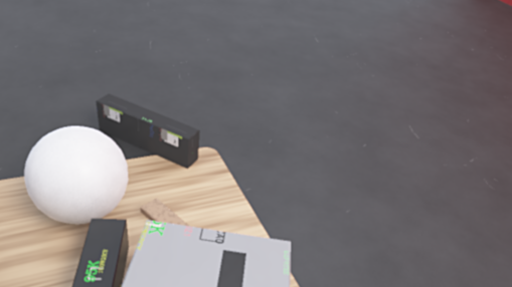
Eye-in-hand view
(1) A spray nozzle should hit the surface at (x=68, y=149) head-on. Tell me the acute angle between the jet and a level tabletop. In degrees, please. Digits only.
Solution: 69
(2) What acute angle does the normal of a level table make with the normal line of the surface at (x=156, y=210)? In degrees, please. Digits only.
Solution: 1
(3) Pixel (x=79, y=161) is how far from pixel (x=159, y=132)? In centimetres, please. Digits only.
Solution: 10.0
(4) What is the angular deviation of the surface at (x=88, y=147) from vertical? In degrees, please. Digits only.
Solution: 66
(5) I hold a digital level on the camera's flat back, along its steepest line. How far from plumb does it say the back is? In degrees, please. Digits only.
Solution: 35
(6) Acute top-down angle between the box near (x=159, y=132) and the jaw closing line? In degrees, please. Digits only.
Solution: 30
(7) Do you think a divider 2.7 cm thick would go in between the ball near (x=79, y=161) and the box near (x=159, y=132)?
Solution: yes
